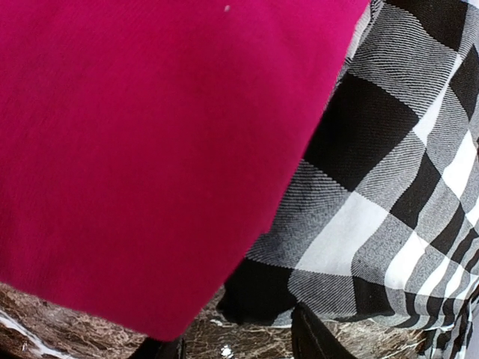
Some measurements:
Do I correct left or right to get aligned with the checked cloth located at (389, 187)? right
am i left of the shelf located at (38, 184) Not in this picture
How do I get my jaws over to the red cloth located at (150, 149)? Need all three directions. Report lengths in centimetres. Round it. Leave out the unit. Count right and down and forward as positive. -2, -8, -3
